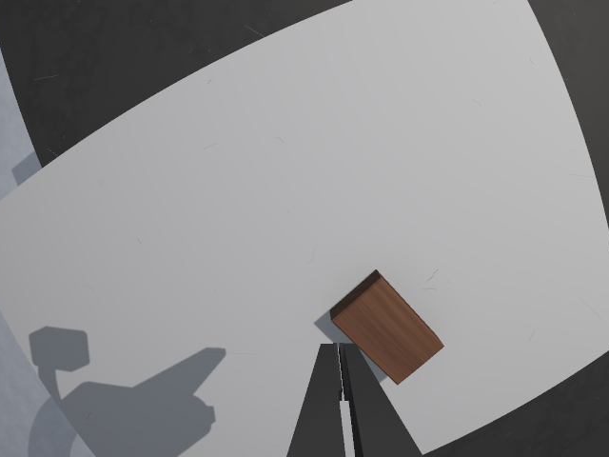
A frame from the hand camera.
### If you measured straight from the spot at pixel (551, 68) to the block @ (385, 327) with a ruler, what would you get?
Roughly 0.250 meters.

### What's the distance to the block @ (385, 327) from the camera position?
The block @ (385, 327) sits about 0.285 meters away.

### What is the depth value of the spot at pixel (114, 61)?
The spot at pixel (114, 61) sits about 0.276 meters away.

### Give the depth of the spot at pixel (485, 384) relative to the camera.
0.320 meters, roughly.

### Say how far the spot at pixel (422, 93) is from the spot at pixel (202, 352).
roughly 0.265 meters

